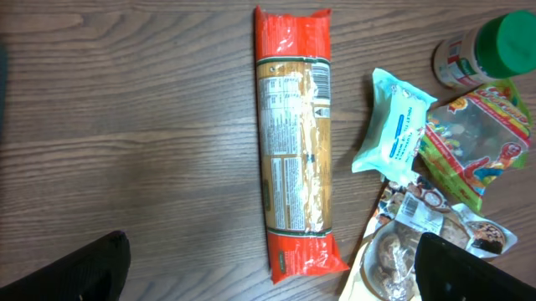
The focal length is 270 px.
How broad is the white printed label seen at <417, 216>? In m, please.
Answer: 0.032 m
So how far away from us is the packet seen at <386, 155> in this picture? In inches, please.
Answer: 11.5 in
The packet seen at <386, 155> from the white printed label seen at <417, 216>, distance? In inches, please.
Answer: 3.8 in
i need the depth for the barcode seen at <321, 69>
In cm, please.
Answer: 28.8 cm
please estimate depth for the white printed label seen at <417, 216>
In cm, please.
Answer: 32.4 cm
